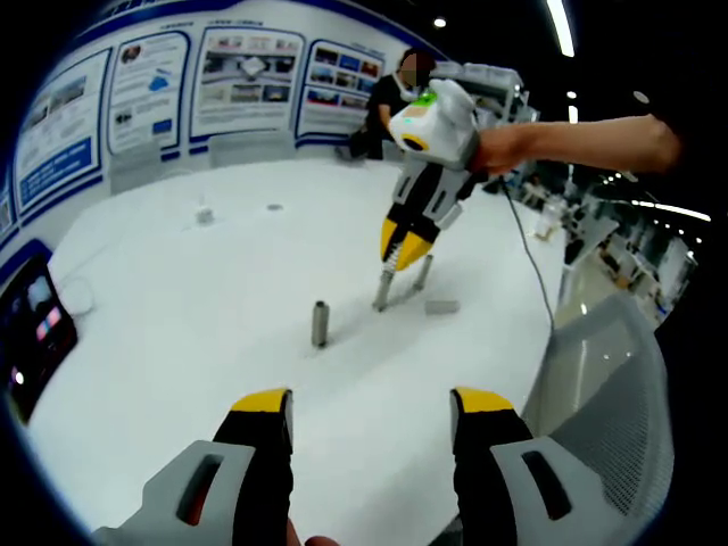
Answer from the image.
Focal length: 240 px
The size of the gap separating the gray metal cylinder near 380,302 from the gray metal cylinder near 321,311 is 84 mm.
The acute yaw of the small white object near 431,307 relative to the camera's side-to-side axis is 6°.
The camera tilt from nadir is 56°.
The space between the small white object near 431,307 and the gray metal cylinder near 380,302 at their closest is 57 mm.
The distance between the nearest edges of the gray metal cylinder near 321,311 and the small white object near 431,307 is 144 mm.
